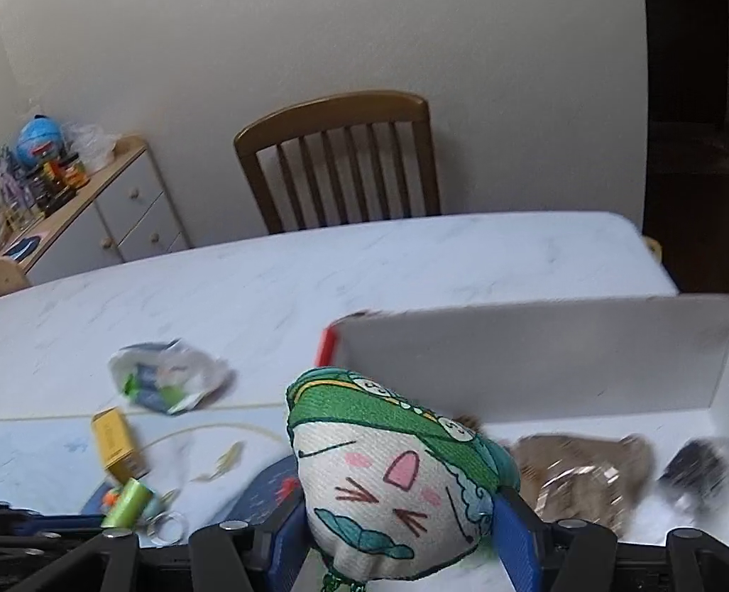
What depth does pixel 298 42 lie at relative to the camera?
1.159 meters

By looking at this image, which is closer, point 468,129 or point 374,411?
point 374,411

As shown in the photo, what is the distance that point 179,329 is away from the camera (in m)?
0.589

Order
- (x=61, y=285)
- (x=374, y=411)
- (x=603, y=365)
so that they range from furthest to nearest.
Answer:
1. (x=61, y=285)
2. (x=603, y=365)
3. (x=374, y=411)

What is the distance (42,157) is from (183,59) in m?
0.436

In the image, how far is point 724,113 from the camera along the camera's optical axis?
95.98 inches

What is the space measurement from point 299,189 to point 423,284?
0.820 metres

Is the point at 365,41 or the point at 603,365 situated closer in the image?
the point at 603,365

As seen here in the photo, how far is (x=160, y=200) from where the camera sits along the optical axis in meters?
1.374

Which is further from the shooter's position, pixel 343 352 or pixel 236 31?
pixel 236 31

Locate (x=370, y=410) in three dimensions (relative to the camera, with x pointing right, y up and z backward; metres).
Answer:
(0.001, -0.029, -0.135)

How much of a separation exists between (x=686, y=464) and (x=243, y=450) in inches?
13.28

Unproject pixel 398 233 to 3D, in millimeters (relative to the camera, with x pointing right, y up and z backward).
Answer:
(40, 76, -643)

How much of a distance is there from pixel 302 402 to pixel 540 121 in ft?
4.098

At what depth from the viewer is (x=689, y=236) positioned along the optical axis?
5.767ft

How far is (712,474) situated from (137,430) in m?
0.486

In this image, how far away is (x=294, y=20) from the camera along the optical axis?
112.7cm

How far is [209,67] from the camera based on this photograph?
1.206m

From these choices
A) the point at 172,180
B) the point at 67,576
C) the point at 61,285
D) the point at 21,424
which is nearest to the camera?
the point at 67,576

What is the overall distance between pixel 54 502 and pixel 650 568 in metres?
0.510

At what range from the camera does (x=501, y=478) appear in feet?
0.455

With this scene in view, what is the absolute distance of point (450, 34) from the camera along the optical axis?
111.7cm

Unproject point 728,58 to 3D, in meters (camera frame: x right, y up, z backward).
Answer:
(1.955, 1.419, -2.236)
